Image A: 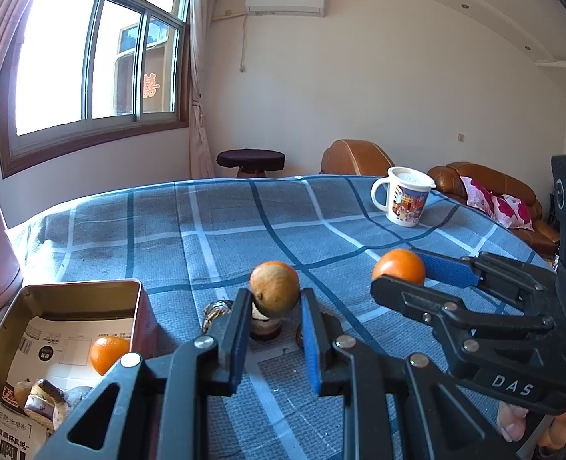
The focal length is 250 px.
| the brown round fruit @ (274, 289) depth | 112 mm. |
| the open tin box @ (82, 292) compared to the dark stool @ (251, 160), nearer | The open tin box. |
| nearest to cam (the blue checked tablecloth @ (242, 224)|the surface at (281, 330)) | The surface at (281, 330). |
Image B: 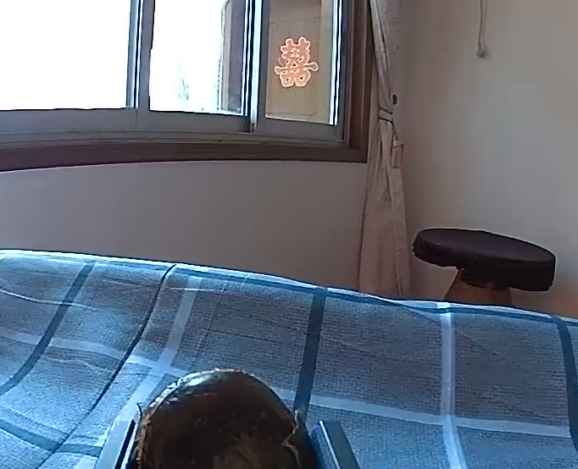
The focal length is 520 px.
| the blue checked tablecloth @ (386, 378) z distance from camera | 364 mm. |
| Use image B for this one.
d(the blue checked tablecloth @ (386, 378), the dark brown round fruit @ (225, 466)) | 286 mm. |
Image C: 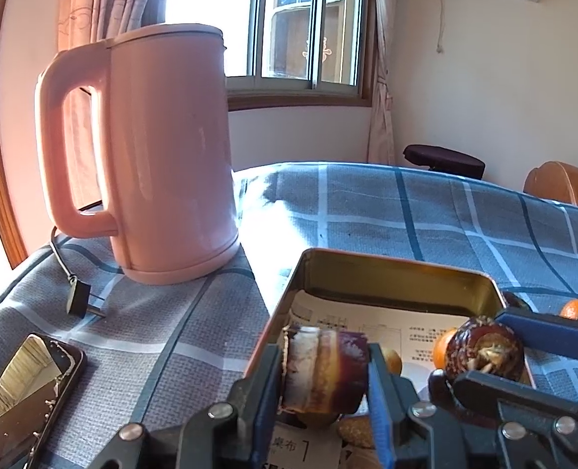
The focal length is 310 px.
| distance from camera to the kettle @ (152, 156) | 229 mm. |
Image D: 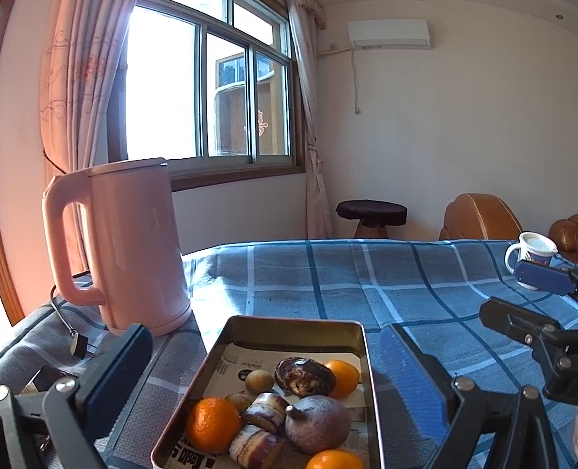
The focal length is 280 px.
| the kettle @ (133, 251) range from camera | 294 mm. |
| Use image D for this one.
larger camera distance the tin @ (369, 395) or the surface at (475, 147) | The surface at (475, 147). |
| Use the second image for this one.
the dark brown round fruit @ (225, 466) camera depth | 97 mm. |
